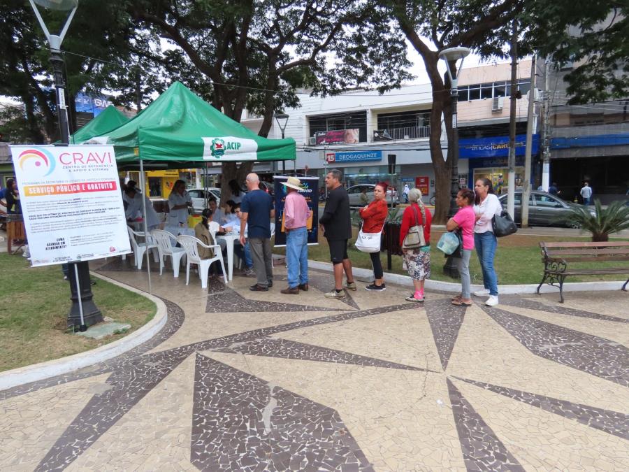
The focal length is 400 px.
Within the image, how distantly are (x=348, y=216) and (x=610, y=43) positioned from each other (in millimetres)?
8396

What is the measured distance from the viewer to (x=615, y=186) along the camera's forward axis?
24.7 metres

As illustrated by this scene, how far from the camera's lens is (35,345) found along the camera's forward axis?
4223 millimetres

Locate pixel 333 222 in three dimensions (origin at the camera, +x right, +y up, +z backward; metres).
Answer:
(0.28, 0.21, -6.00)

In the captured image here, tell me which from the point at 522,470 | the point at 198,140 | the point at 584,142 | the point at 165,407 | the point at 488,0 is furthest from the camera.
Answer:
the point at 584,142

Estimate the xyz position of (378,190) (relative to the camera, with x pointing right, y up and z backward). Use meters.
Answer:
(0.97, 0.69, -6.03)

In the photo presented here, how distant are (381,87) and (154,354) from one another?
13134 millimetres

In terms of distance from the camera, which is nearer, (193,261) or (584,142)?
(193,261)

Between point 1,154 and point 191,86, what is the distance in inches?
999

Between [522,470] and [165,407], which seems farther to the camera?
[165,407]

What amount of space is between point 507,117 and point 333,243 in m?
25.5

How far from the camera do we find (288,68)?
41.4ft

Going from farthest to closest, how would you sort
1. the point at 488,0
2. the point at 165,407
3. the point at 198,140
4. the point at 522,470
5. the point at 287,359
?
the point at 488,0, the point at 198,140, the point at 287,359, the point at 165,407, the point at 522,470

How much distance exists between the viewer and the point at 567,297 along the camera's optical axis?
6.20m

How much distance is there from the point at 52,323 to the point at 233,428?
3.26 metres

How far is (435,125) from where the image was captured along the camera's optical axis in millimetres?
13414

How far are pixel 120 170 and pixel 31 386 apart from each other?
7.29 metres

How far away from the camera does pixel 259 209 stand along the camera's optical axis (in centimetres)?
620

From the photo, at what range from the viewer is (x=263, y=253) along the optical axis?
643 cm

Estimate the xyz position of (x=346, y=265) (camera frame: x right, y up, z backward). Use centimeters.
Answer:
(51, -47, -634)

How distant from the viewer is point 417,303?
5.80 m

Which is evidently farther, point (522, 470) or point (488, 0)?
point (488, 0)

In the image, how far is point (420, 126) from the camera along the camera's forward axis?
1209 inches
